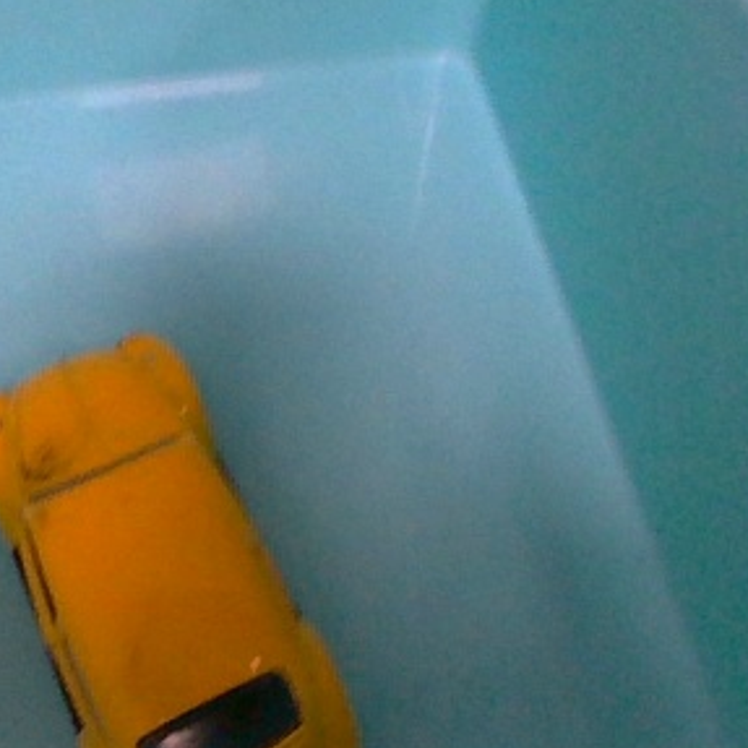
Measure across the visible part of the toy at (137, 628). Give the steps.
Actual size ~ 4.2 cm
Edges: (52, 662), (280, 574)
Size in pixels = sqrt((280 - 52)**2 + (662 - 574)**2) = 244 px
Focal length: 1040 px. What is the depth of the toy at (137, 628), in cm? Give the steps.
Depth = focal length * actual size / size in pixels = 1040 * 4.2 / 244 = 17.9 cm
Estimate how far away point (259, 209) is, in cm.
26.5
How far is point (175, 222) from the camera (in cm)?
26.3
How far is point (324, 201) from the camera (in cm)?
26.6
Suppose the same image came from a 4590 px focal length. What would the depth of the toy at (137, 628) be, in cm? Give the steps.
Depth = focal length * actual size / size in pixels = 4590 * 4.2 / 244 = 79.0 cm
